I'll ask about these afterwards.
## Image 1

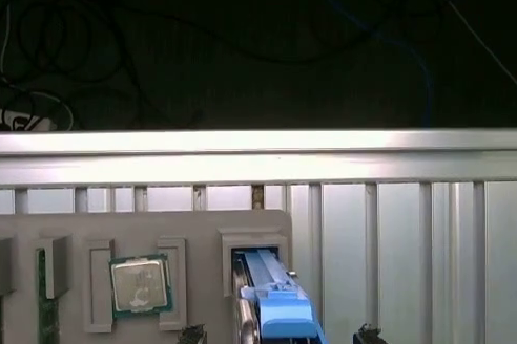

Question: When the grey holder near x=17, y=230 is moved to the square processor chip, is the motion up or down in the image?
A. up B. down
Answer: B

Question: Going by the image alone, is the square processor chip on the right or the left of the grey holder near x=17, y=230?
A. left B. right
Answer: B

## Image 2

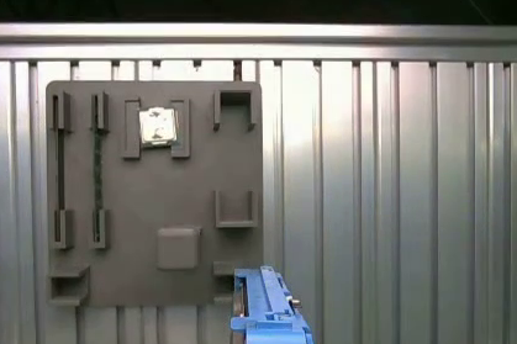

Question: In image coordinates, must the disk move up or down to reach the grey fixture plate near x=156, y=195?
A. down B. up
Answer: B

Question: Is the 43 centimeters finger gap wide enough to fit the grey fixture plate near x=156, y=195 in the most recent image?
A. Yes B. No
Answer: A

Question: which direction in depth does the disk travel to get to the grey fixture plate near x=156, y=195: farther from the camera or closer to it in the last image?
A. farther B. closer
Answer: A

